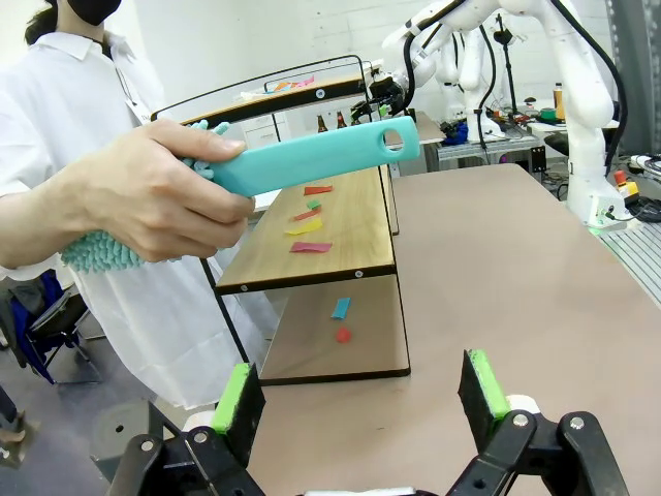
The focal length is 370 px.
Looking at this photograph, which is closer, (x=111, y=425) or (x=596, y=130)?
(x=596, y=130)

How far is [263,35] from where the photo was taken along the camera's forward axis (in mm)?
2983

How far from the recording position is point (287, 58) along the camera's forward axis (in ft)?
10.16

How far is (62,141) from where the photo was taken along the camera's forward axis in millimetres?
390

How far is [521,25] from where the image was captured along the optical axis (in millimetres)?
2826

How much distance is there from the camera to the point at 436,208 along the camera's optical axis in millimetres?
866

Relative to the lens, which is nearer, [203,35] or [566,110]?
[566,110]

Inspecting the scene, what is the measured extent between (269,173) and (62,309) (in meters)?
1.87

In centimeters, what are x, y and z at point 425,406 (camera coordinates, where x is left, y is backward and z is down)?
(-10.0, -39.4, 17.2)

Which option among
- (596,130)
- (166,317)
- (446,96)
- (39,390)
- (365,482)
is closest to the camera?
(365,482)

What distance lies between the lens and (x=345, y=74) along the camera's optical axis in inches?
11.52

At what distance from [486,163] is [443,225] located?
137.5 cm

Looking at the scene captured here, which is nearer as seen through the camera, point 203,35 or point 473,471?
point 473,471

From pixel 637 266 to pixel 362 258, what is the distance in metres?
0.77

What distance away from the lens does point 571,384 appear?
0.36 meters

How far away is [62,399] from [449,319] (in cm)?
220.9

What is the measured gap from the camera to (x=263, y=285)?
15.68 inches

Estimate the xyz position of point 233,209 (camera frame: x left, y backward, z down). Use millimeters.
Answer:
(64, -228, -28)

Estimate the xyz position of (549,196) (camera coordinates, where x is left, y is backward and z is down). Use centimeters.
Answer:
(-51.2, -79.4, -13.8)

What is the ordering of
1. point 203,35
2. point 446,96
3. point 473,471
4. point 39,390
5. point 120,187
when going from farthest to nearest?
point 446,96 → point 203,35 → point 39,390 → point 120,187 → point 473,471

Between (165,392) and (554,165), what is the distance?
13.806 feet

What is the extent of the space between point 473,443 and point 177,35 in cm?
258.5

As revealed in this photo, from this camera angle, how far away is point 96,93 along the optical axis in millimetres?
433
